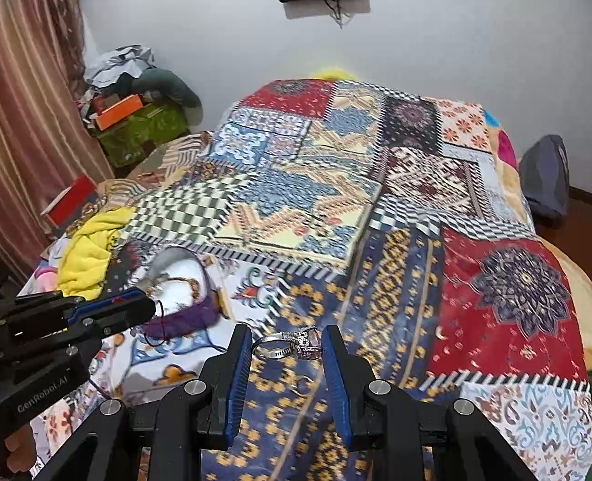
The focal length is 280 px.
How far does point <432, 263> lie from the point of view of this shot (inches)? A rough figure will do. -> 10
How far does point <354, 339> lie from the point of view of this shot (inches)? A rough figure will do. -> 9
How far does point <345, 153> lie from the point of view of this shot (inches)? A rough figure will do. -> 23
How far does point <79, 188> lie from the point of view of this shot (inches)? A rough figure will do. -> 39
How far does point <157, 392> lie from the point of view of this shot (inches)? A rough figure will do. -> 8
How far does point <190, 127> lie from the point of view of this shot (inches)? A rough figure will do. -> 69
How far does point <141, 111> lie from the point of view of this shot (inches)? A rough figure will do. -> 52
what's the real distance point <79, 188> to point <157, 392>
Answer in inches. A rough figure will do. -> 49
